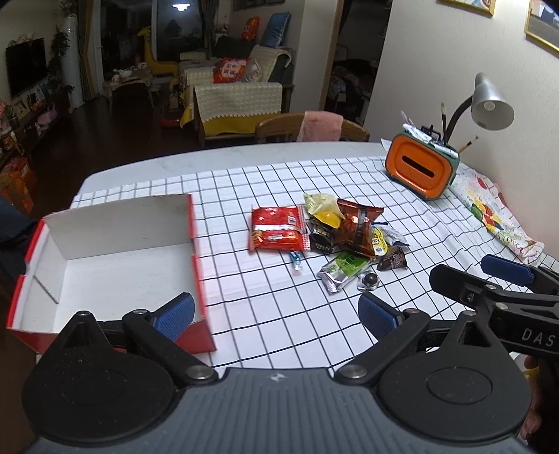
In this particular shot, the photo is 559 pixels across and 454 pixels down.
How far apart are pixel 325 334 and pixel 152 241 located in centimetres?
31.9

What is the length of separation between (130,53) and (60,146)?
237.9 centimetres

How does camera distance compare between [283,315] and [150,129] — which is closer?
[283,315]

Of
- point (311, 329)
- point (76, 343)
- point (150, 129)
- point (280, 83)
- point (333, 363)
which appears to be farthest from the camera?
point (150, 129)

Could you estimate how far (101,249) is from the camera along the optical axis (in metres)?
0.389

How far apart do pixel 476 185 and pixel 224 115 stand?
181.1 cm

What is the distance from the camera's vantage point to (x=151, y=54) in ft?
10.885

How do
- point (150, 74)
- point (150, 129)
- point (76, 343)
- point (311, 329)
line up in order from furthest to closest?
1. point (150, 74)
2. point (150, 129)
3. point (311, 329)
4. point (76, 343)

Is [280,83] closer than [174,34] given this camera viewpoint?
Yes

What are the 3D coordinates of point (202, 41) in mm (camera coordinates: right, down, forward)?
(-1315, -3389, 3572)

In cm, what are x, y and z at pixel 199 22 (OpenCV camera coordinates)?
(-134.6, -365.4, 329.0)

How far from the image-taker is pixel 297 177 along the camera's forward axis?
632 mm

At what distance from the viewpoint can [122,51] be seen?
3086 mm

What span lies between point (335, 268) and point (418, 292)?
16.9 centimetres

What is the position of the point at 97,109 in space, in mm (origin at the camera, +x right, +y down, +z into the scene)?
(-2630, -1814, 2846)

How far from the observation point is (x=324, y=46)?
181.4 cm

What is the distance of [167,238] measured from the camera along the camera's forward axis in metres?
0.423

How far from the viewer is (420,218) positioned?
1.897ft

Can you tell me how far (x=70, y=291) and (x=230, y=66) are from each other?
2.529 m

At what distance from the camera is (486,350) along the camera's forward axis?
5.5cm

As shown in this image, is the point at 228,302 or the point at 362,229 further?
the point at 362,229

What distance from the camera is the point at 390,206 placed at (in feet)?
1.958

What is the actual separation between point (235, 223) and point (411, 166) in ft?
1.583
